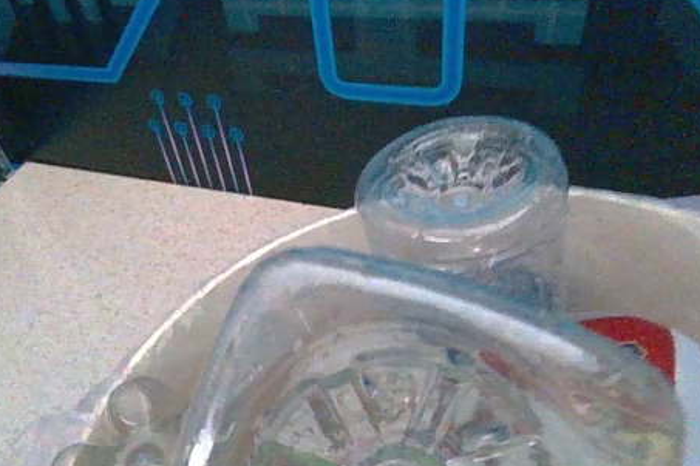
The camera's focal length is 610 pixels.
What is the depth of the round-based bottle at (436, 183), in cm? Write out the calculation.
Actual size: about 6.4 cm
Opposite edges: (368, 162), (563, 223)
Apparent size = sqrt((563 - 368)^2 + (223 - 162)^2) = 204 px
Distance = focal length * actual size / apparent size = 610 * 6.4 / 204 = 19.1 cm
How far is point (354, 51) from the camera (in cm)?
53.8
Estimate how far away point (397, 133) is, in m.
0.582
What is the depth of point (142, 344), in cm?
20.8
